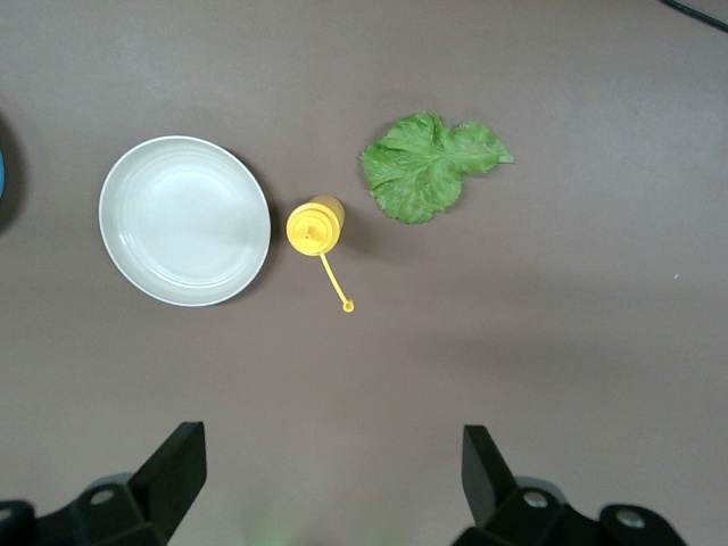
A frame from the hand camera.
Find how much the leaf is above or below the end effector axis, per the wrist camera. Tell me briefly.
Should be 14.2 centimetres up.
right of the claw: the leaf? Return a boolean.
True
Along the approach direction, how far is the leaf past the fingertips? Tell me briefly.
36.1 centimetres ahead.
